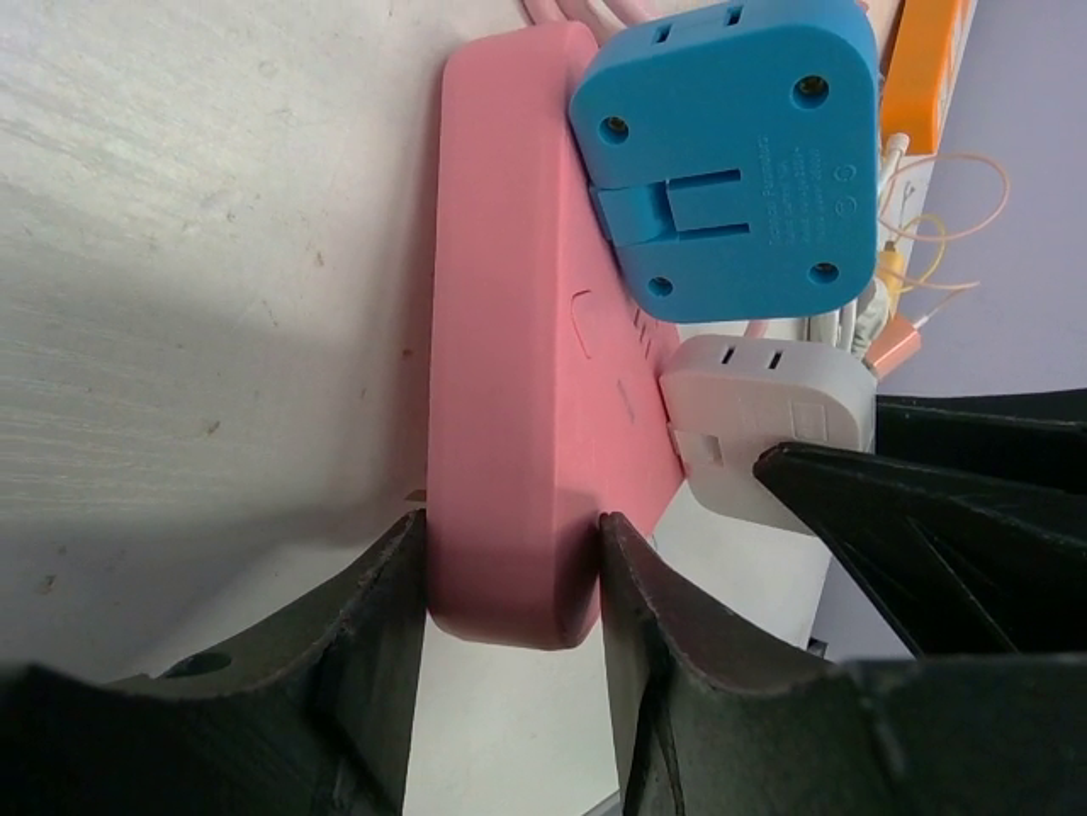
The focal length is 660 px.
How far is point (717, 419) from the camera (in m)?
0.193
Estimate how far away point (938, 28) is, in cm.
41.8
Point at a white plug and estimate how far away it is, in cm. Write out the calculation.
Location: (741, 395)
Edges: (670, 425), (873, 443)
Apparent span = sqrt((873 - 670)**2 + (443 - 425)**2) = 204 px
True span ~ 5.7 cm
Depth = focal length * true span / apparent span = 660 * 5.7 / 204 = 18.4 cm
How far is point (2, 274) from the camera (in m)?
0.096
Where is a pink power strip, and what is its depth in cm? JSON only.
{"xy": [549, 425], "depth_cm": 12.9}
